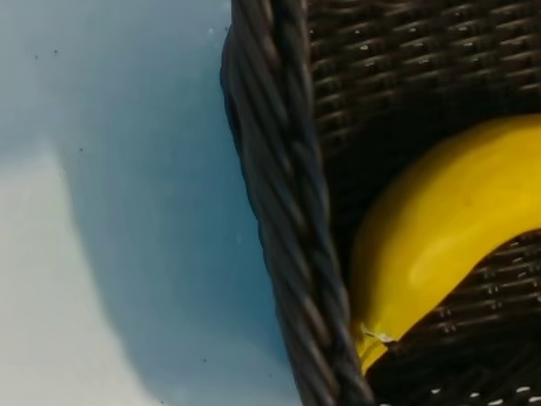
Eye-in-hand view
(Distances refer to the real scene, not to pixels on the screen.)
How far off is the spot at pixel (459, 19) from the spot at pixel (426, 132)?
3.6 cm
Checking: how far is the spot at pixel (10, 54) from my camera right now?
20.1 cm
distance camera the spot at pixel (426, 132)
22.3 cm
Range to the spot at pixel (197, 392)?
21.8 cm
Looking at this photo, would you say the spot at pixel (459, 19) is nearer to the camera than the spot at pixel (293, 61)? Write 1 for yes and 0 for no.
0
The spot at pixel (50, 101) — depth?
20.5 cm
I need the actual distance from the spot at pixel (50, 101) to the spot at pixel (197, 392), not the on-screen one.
9.8 cm
